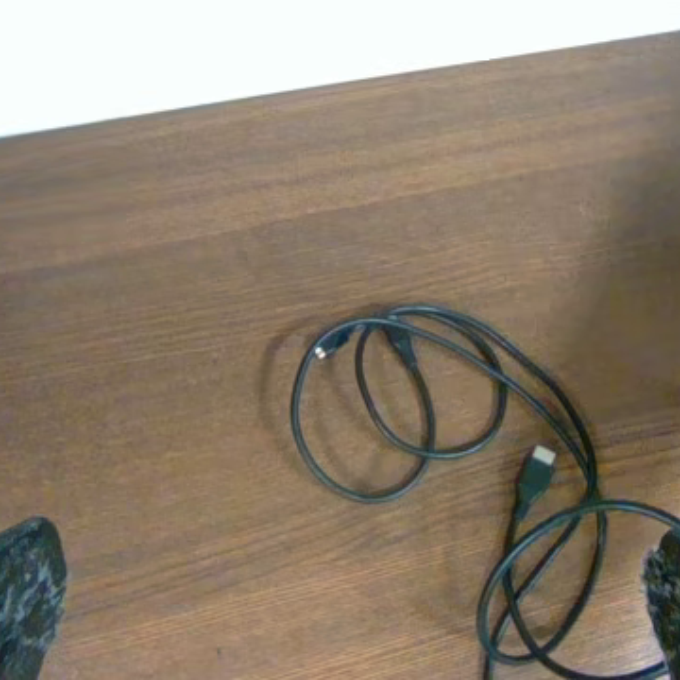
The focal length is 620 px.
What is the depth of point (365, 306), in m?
0.488
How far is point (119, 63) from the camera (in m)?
0.517
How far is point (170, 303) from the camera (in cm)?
48.2
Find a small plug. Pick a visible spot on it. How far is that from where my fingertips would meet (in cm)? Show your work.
Where the fingertips would meet: pixel (363, 558), depth ≈ 9.5 cm
Small plug: pixel (533, 480), depth ≈ 42.1 cm
Ahead = object depth - fingertip depth = 42.1 - 9.5 = 32.6 cm
Right of the fingertips ≈ 11.4 cm
Down from the fingertips ≈ 6.2 cm
Total distance = sqrt(ahead^2 + right^2 + down^2) = sqrt(32.6^2 + 11.4^2 + 6.2^2) = 35.1 cm
